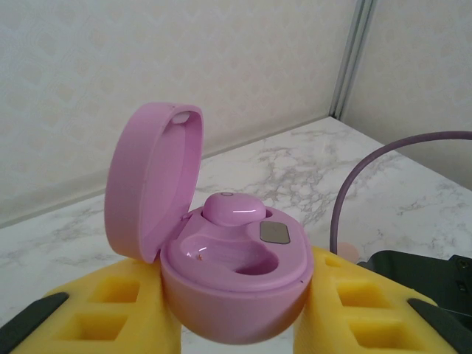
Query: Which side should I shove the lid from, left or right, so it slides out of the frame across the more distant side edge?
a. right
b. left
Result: b
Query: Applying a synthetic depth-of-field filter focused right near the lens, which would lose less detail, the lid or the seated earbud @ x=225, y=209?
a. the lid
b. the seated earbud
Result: a
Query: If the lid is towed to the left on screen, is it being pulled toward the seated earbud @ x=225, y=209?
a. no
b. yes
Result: a
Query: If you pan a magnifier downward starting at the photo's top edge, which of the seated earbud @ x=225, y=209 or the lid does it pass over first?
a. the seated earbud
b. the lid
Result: b
